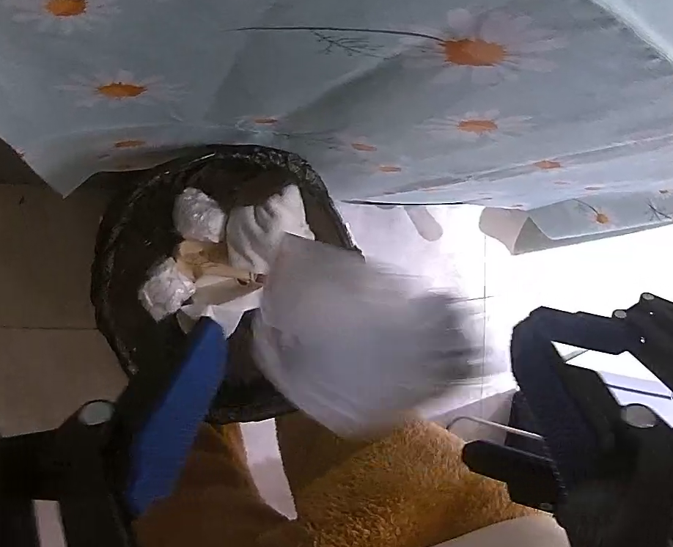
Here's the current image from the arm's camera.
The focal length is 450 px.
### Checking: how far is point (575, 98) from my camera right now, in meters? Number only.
0.166

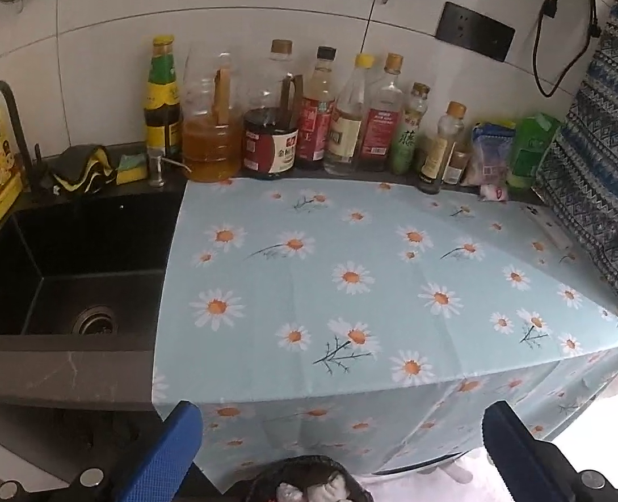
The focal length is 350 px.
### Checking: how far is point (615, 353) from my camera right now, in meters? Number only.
0.458

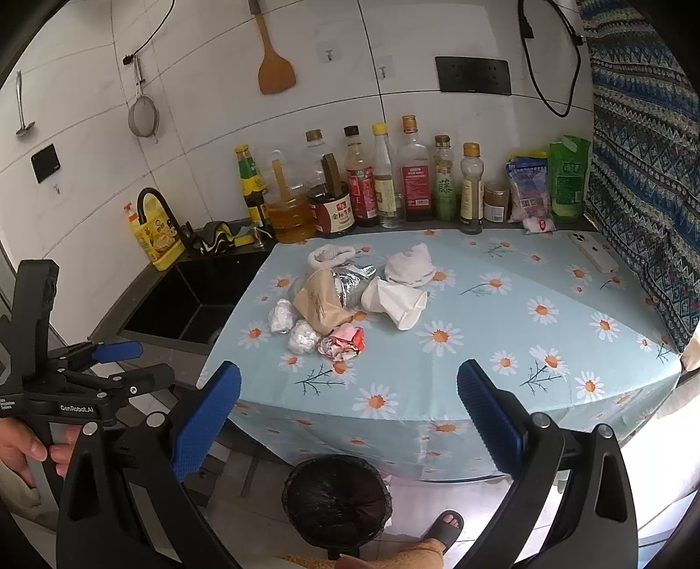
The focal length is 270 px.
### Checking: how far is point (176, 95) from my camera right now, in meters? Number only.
0.516

